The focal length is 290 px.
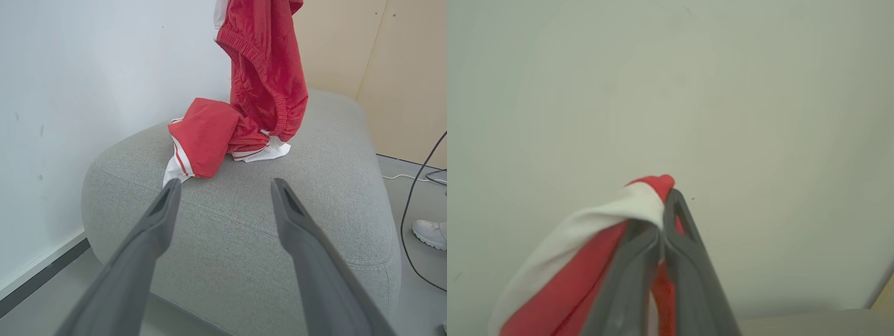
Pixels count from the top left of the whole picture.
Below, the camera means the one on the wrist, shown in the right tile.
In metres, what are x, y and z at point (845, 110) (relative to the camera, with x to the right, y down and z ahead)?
(0.318, -0.103, 0.516)

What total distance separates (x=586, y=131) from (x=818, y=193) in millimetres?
467

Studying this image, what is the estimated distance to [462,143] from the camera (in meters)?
0.39

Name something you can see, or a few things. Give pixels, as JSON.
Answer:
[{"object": "clothing", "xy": [562, 284]}]

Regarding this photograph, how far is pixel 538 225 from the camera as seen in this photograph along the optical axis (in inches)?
17.87

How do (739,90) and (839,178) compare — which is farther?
(839,178)

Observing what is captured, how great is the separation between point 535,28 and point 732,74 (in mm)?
276

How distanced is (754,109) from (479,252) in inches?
19.64

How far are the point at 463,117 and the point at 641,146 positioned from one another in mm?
240

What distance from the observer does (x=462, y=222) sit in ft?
1.38

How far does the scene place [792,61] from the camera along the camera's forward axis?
46.0 cm

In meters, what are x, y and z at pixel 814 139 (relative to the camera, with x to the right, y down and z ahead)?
(0.267, -0.054, 0.525)

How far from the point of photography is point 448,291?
0.45 meters

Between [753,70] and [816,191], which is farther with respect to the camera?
[816,191]

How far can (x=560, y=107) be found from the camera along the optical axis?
1.323 feet

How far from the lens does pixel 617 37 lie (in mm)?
391

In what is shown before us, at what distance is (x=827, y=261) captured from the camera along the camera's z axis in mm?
664

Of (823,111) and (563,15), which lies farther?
(823,111)
